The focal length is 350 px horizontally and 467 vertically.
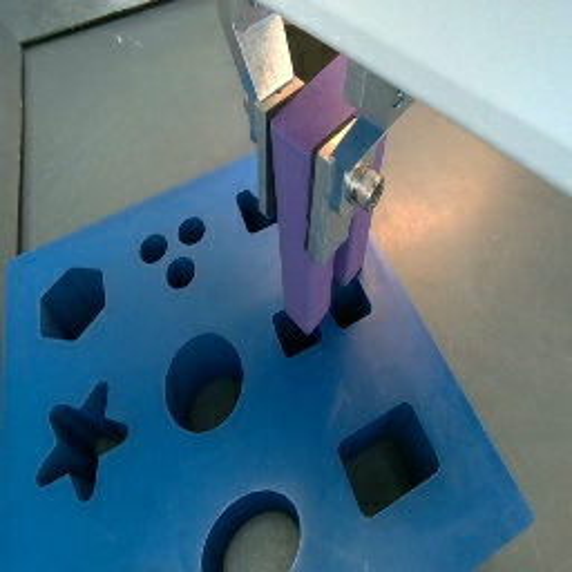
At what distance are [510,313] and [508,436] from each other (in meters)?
0.07

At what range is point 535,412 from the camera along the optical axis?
0.22 meters

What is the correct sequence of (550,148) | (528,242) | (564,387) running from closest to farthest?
1. (550,148)
2. (564,387)
3. (528,242)

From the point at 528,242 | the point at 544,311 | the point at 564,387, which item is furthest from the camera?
the point at 528,242

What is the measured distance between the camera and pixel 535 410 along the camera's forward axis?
0.736ft

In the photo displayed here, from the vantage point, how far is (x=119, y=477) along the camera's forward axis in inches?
6.77

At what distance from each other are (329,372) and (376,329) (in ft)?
0.11

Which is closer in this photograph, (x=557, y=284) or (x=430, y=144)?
(x=557, y=284)

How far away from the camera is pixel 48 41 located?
0.45 m

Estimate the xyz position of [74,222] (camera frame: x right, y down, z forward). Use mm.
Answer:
(-185, -45, 315)

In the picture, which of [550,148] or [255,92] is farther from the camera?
[255,92]

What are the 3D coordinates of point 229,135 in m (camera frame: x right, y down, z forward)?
(-0.051, -0.117, 0.354)

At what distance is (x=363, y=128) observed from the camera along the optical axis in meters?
0.11

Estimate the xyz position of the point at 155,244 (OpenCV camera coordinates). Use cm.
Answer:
(-8.5, -2.3, 24.0)

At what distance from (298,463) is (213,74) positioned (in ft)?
1.15

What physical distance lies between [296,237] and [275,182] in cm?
2.0

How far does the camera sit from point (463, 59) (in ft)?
0.21

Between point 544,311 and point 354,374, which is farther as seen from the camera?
point 544,311

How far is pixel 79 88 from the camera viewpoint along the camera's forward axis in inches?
15.92

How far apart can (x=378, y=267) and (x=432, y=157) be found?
0.16 metres

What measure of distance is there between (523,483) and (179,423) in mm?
206

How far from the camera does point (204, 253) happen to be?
228 millimetres

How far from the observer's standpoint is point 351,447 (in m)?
0.19
